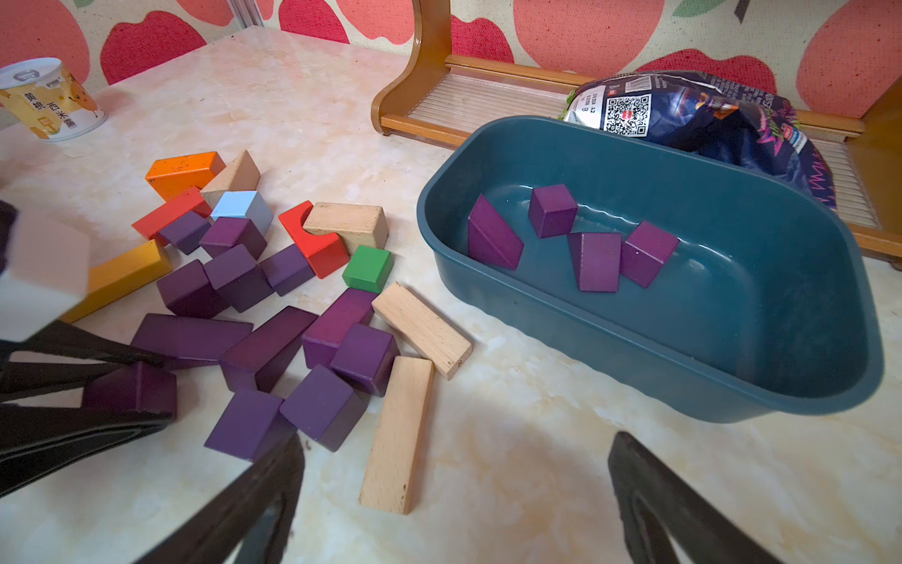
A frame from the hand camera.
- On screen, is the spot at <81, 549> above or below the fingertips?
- The spot at <81, 549> appears below the fingertips in the picture.
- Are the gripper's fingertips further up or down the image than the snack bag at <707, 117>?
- The gripper's fingertips are further down in the image.
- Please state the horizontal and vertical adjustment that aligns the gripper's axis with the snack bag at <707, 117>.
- In the gripper's frame, pointing the fingers straight at the snack bag at <707, 117> calls for a shift of 0.190 metres to the right and 0.078 metres up.
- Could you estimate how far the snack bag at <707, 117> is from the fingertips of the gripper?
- The fingertips are 0.287 metres from the snack bag at <707, 117>.
